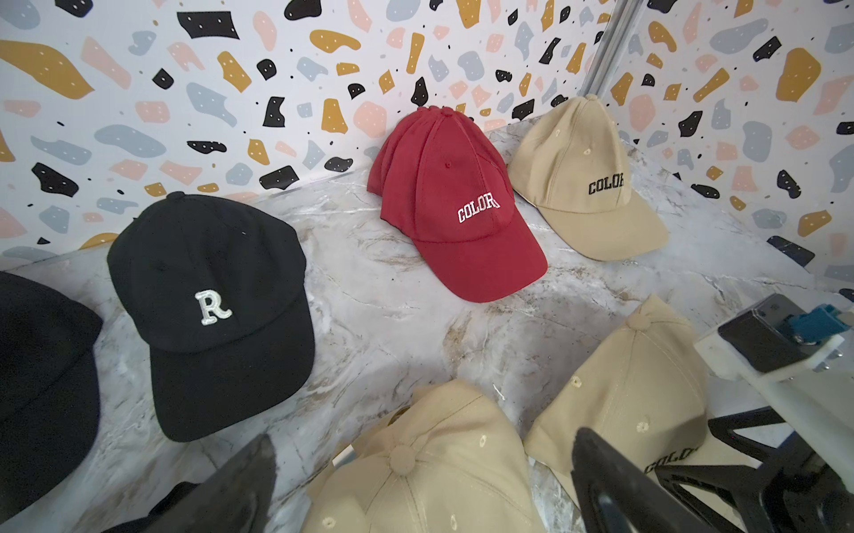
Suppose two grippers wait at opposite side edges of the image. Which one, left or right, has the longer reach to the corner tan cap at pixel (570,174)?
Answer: left
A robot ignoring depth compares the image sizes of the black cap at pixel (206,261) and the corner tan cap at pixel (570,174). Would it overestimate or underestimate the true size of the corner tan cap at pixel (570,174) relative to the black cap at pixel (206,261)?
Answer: underestimate
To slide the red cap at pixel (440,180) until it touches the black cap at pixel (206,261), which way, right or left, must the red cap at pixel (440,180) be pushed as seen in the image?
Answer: left
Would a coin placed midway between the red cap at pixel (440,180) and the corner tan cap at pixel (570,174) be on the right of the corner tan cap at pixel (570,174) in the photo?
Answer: no
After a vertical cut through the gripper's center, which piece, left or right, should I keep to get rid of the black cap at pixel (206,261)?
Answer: right
